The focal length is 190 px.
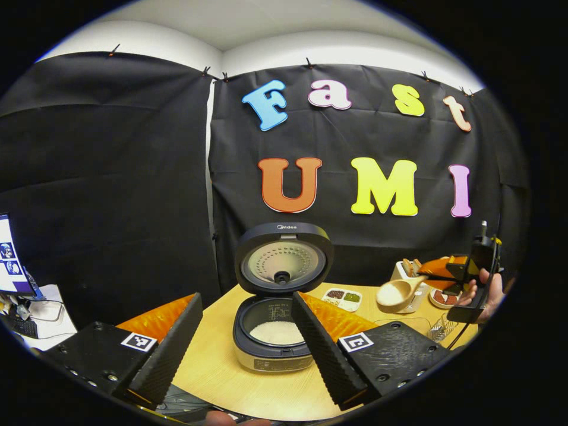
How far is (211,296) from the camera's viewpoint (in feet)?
3.280

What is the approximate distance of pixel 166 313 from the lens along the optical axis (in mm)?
87

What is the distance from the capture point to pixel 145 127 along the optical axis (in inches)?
22.82

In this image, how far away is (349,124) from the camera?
78.1 centimetres

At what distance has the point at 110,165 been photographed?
470 millimetres

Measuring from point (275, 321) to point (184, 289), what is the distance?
2.079ft

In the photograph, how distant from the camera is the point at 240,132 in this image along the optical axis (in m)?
0.934

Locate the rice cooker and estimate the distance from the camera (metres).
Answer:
(274, 349), 0.262 metres

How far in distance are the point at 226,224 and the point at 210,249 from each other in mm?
191

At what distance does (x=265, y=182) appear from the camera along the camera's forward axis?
933 millimetres

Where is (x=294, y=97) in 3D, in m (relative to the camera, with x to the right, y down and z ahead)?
(0.084, -0.684, 0.827)

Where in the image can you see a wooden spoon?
(397, 292)

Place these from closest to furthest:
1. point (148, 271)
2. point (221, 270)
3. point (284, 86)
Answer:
point (148, 271) < point (284, 86) < point (221, 270)

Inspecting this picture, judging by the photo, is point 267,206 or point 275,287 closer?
point 275,287

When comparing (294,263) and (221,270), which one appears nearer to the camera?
(294,263)

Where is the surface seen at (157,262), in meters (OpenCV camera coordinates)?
(-0.567, 0.261, 0.692)

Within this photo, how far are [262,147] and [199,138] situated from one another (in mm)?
345

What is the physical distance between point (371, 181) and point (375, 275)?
1.613ft

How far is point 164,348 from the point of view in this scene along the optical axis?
0.173 ft
